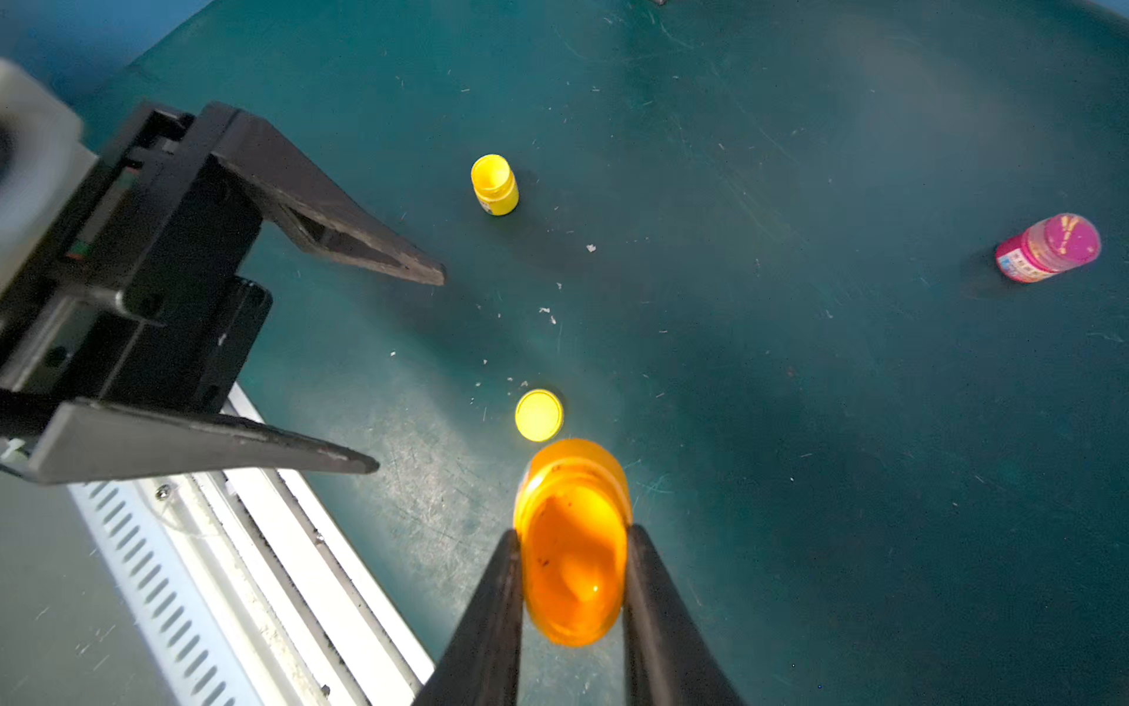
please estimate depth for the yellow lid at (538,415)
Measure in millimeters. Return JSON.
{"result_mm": 277}
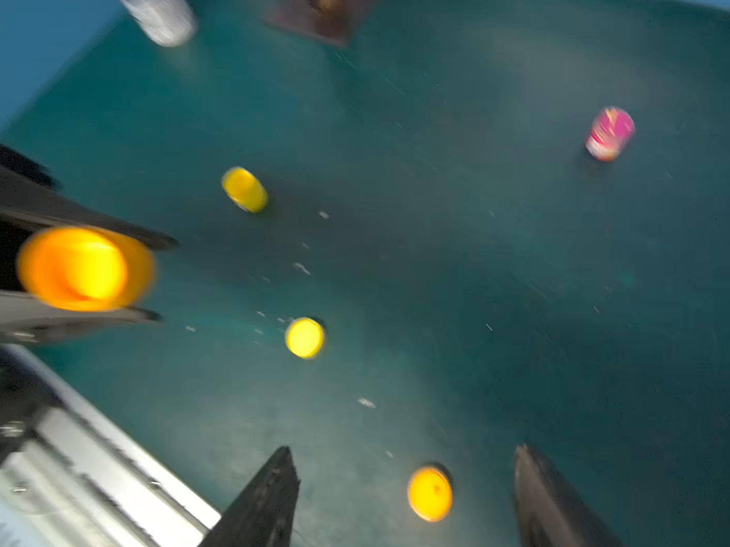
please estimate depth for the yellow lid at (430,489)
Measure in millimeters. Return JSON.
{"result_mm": 280}
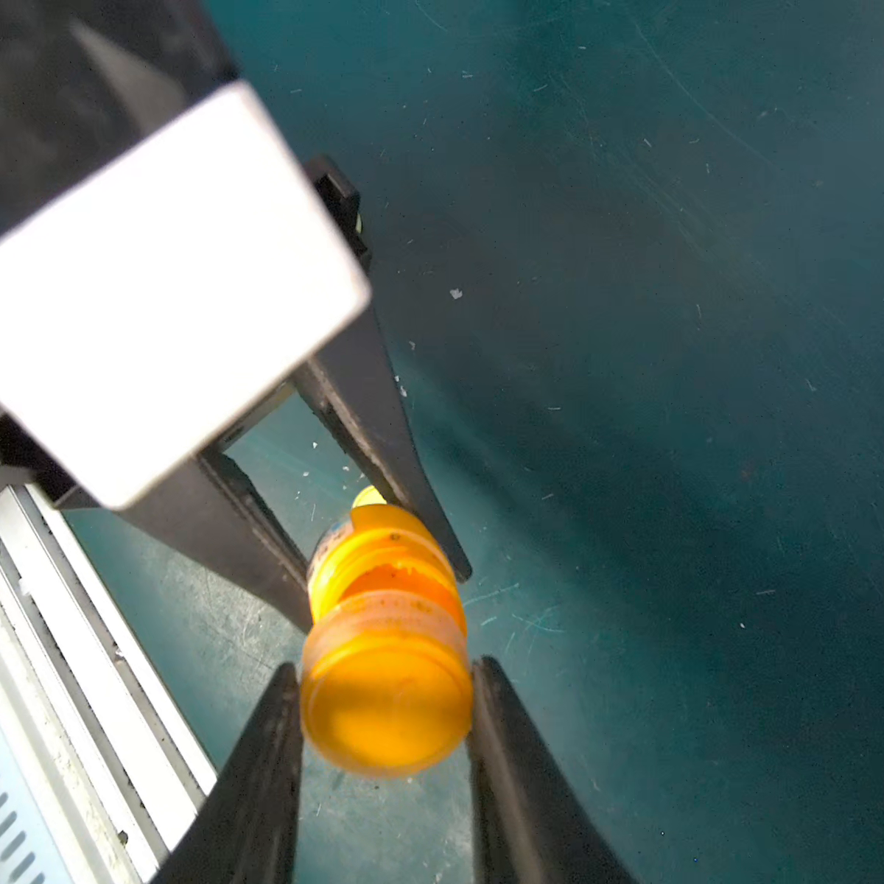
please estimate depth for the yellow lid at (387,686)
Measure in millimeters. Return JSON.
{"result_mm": 87}
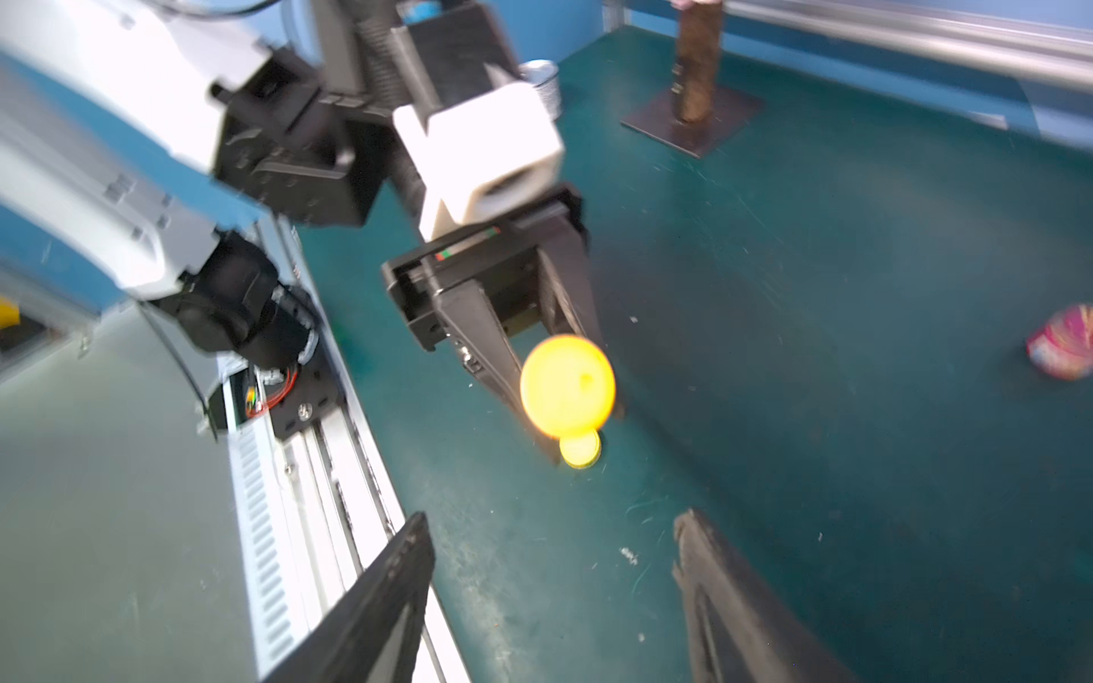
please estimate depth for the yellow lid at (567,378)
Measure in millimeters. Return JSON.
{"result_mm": 135}
